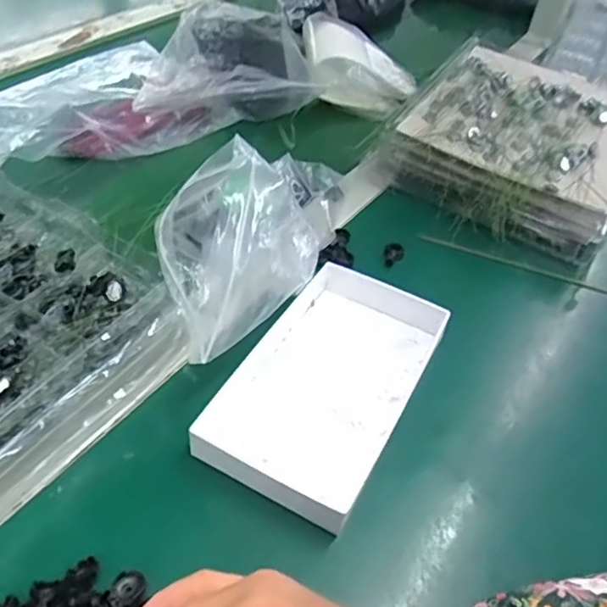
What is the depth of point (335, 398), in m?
0.376
